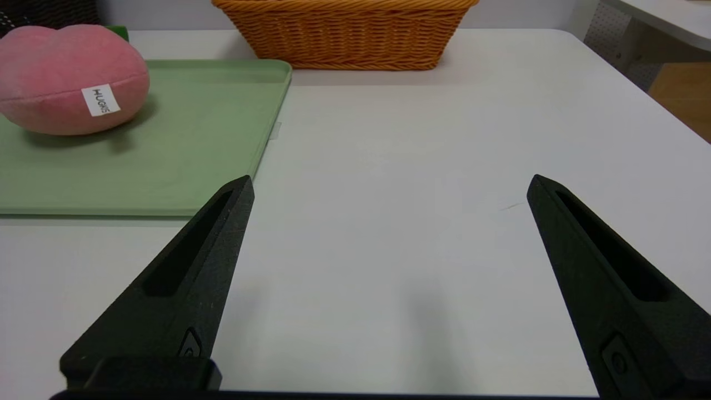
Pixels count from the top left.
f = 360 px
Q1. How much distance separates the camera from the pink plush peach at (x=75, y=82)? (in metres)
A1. 0.287

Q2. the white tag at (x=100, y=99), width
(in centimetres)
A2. 2.0

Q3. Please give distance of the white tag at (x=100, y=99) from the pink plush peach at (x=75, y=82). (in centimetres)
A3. 2.1

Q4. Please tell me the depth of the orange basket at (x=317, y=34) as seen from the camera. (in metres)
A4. 0.410

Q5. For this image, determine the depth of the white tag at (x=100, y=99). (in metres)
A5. 0.292

